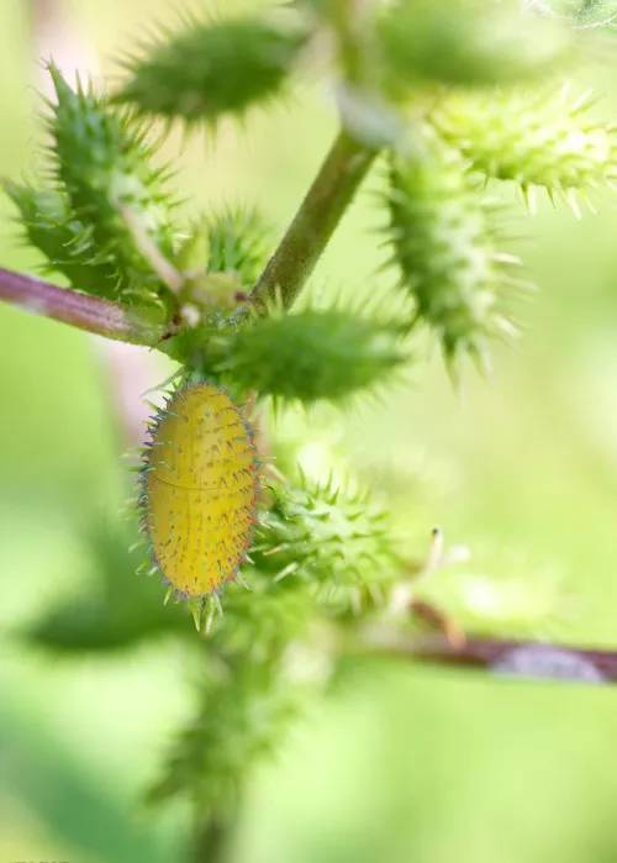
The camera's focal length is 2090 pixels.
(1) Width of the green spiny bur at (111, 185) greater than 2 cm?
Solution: No.
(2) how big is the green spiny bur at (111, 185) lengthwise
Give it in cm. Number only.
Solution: 2.3
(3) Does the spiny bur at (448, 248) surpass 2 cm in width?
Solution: No.
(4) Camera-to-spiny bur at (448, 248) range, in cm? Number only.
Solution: 17.1
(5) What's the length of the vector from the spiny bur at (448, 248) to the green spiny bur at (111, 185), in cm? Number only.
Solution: 3.7
